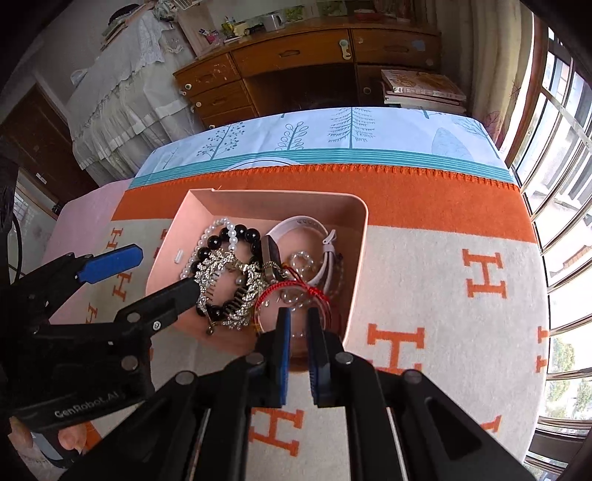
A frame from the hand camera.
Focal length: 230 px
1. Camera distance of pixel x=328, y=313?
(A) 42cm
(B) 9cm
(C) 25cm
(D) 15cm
D
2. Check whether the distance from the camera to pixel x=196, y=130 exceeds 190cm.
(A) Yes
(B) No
B
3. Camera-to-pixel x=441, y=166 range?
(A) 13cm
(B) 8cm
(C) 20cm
C
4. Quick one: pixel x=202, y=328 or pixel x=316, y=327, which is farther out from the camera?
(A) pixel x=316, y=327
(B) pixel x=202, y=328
B
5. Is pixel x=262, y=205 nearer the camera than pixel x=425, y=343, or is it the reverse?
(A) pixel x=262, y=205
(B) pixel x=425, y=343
B
